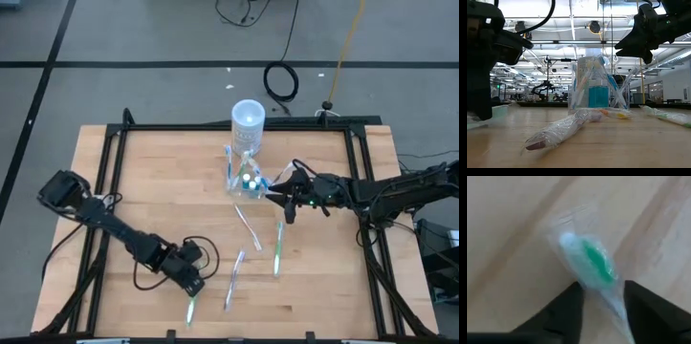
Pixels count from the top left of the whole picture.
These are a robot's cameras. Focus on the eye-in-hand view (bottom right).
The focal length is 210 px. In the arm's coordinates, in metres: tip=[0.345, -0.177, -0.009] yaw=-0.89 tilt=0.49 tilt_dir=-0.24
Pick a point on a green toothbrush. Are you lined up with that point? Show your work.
Green toothbrush: pixel (593, 262)
Where the gripper would land: (601, 287)
Offset right in the image ≈ -0.011 m
Offset up in the image ≈ 0.014 m
Image right, in the arm's axes = (cos(yaw), sin(yaw)) = (cos(-0.89), sin(-0.89)) = (0.629, -0.777)
Image up, in the arm's axes = (-sin(yaw), cos(yaw)) = (0.777, 0.629)
Move = offset right × image right + offset up × image up = -0.011 × (0.629, -0.777) + 0.014 × (0.777, 0.629) = (0.004, 0.017) m
Goal = tip + move = (0.345, -0.177) + (0.004, 0.017) = (0.349, -0.160) m
Distance to move = √(0.004² + 0.017²) = 0.017 m
Lined up (within 0.02 m)? 0.017 < 0.02, so yes
